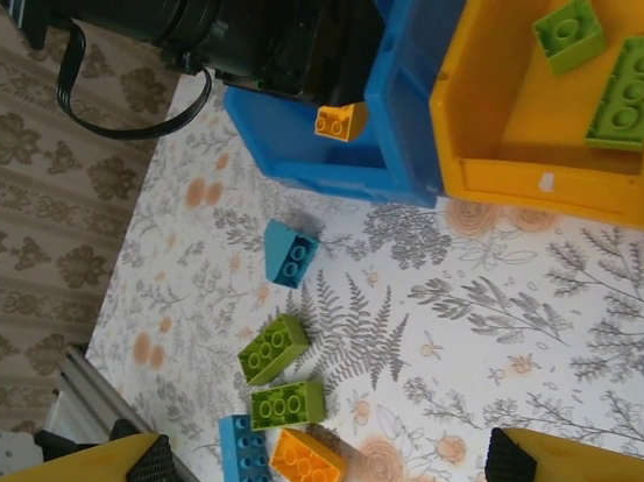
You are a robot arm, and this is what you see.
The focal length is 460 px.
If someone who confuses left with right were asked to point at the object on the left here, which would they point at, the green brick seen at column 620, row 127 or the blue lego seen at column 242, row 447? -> the green brick
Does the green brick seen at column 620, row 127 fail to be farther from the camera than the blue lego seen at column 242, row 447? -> yes
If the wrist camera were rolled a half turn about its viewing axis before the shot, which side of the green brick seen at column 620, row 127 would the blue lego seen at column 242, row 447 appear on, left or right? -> right
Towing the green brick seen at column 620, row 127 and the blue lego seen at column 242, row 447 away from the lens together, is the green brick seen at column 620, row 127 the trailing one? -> yes
